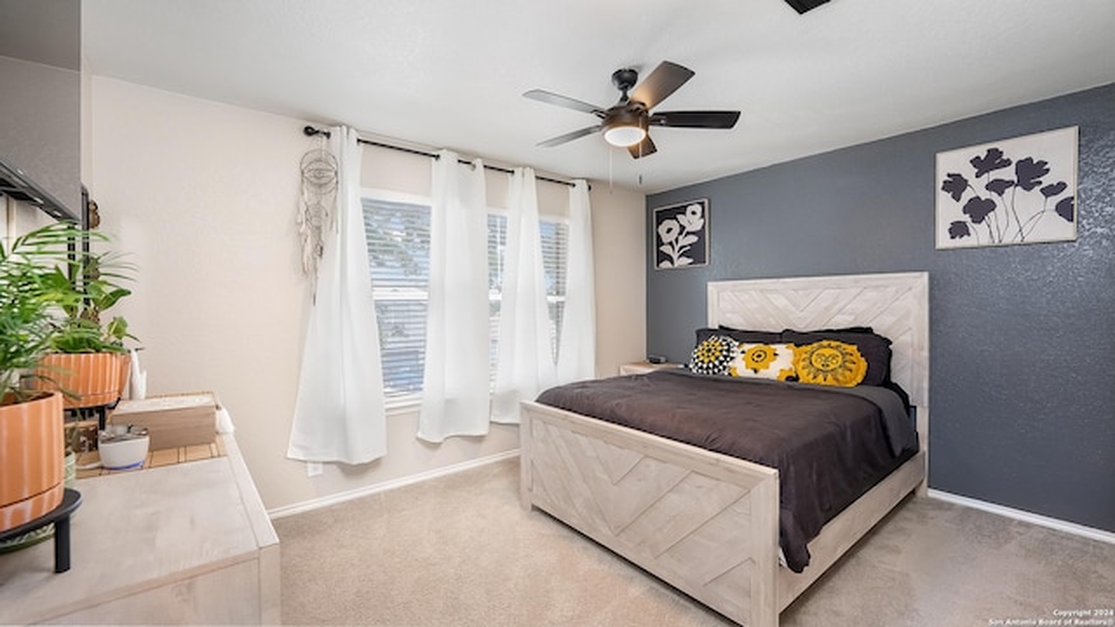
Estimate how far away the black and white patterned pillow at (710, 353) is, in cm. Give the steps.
Opposite edges: (690, 355), (736, 355)
Actual size ≈ 34.5 cm
Apparent size = 736 − 690 = 46 px
Focal length ≈ 460 px
Depth = focal length × actual size ÷ apparent size = 460 × 34.5 ÷ 46 = 345.0 cm
